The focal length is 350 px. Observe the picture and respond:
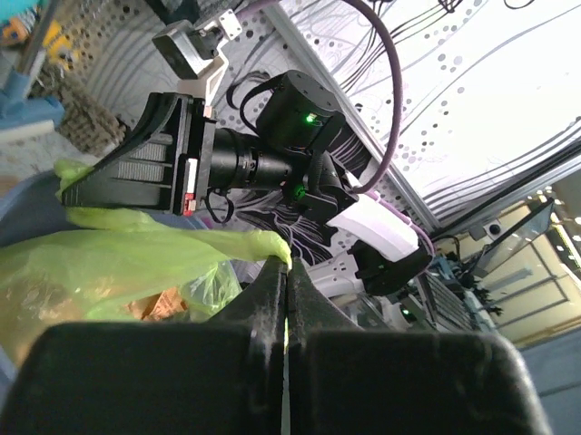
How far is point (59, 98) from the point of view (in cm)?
66.7

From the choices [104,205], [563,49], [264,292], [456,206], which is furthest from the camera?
[456,206]

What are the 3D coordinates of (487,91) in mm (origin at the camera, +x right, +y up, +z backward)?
(399, 268, -706)

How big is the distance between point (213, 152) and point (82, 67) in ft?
2.355

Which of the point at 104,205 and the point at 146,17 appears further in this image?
the point at 146,17

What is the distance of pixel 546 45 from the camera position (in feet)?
2.151

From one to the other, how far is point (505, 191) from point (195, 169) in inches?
29.57

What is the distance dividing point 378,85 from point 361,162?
0.171 m

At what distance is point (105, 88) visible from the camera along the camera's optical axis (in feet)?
2.705

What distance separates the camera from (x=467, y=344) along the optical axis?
0.112ft

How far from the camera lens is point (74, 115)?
0.688 meters

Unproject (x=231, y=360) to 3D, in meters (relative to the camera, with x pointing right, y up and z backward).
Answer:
(-0.006, -0.013, -0.035)

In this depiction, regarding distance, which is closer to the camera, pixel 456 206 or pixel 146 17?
pixel 146 17

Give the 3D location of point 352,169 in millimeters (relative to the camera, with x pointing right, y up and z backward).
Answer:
(150, 127, -833)

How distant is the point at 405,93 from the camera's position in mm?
733

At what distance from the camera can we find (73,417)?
30mm

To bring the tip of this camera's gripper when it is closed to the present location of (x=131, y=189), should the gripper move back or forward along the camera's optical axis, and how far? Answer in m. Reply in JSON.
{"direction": "forward", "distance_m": 0.112}

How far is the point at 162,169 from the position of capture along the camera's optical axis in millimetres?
273

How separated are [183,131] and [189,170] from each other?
0.101 feet

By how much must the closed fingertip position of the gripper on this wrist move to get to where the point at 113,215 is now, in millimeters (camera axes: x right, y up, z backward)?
(-129, 22, -112)

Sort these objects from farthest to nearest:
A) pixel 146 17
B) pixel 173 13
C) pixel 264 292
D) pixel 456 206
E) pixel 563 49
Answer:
pixel 456 206
pixel 146 17
pixel 563 49
pixel 173 13
pixel 264 292

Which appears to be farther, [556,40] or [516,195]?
[516,195]

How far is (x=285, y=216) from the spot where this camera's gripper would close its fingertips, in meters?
0.770

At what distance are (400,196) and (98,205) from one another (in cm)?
71.8

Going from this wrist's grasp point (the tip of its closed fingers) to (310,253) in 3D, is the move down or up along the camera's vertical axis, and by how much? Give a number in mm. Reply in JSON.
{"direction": "down", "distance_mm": 64}

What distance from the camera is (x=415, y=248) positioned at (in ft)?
1.655

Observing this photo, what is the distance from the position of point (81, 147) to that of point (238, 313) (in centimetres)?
76.8
